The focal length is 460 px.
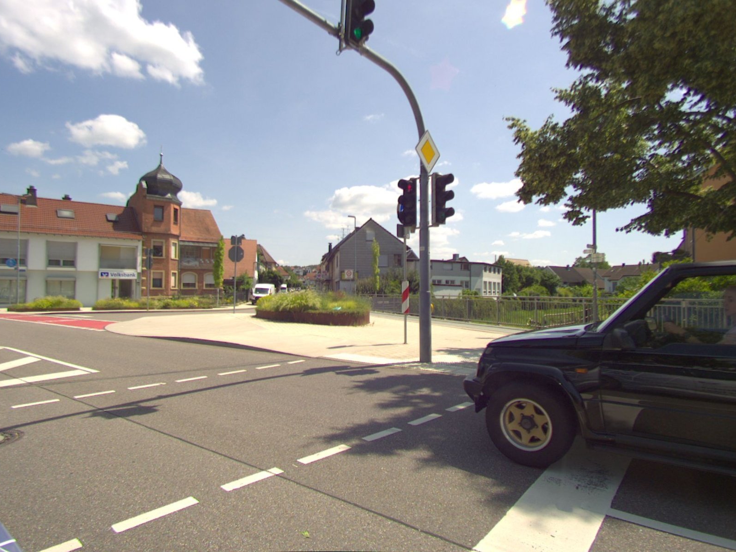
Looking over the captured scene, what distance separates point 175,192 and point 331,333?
1400 inches

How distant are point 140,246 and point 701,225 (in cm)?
4136

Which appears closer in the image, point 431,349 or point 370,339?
point 431,349

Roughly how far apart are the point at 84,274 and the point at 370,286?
26.8 meters

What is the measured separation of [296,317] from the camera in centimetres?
1648

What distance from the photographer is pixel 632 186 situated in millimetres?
9422

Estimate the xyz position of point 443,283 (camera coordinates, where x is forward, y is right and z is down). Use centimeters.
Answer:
(6714, 1069, 98)

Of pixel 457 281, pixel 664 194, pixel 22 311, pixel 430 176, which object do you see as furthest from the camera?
pixel 457 281

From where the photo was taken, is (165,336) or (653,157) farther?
(165,336)

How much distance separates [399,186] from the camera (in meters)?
8.83

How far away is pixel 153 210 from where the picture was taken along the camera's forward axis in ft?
135

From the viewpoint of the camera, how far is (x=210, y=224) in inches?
1979

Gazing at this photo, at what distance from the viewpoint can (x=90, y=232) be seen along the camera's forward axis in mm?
37970

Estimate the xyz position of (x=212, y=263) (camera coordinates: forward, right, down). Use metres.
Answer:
(46.16, -16.03, -1.22)

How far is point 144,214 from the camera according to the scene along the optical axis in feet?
133

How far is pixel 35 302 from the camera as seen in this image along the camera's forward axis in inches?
1395

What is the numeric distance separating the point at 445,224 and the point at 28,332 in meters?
14.8

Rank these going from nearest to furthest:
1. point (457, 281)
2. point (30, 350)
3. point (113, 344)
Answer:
point (30, 350) < point (113, 344) < point (457, 281)

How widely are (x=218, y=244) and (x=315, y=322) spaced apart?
2950 centimetres

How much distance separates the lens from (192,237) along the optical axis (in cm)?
4688

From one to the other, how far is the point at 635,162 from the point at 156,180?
4048 cm

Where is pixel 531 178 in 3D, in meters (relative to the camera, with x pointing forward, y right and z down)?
(10.58, 3.64, -2.12)
